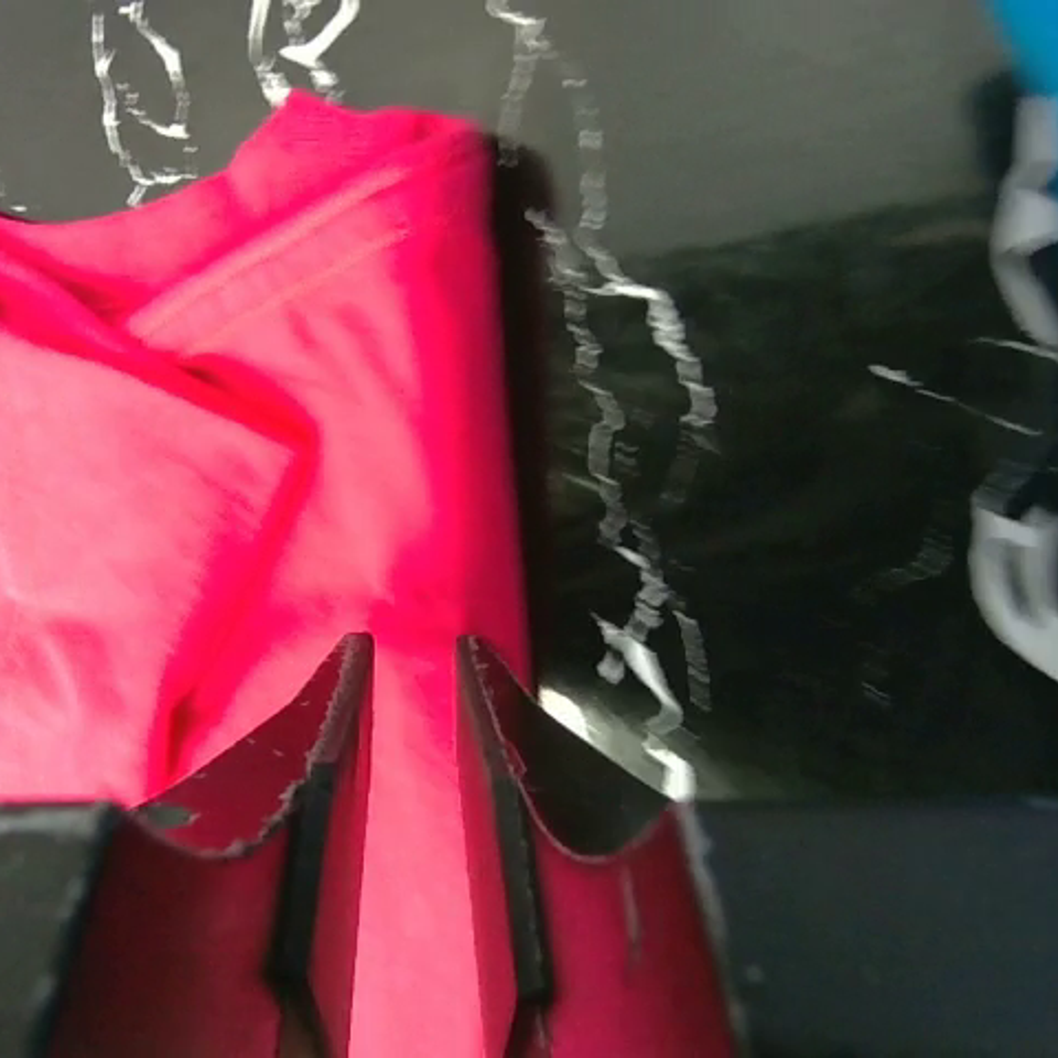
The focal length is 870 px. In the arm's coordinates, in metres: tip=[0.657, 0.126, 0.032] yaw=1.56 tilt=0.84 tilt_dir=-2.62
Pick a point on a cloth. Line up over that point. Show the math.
Cloth: pixel (100, 468)
Where the gripper would land: (415, 648)
Offset right in the image: about -0.072 m
Offset up in the image: about 0.028 m
Image right, in the arm's axes = (cos(yaw), sin(yaw)) = (cos(1.56), sin(1.56)) = (0.011, 1.000)
Image up, in the arm's axes = (-sin(yaw), cos(yaw)) = (-1.000, 0.011)
Move = offset right * image right + offset up * image up = -0.072 * (0.011, 1.000) + 0.028 * (-1.000, 0.011) = (-0.029, -0.072) m
Goal = tip + move = (0.657, 0.126) + (-0.029, -0.072) = (0.628, 0.054) m
Length of the move = sqrt((-0.029)^2 + (-0.072)^2) = 0.078 m
Lined up already (within 0.02 m)? 0.078 >= 0.02, so no
